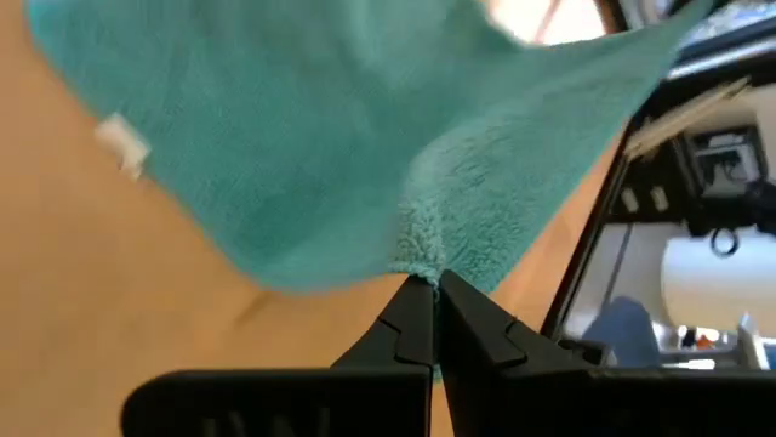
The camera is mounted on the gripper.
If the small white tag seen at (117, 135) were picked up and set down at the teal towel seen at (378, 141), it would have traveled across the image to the right.
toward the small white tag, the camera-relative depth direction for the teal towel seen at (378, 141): closer
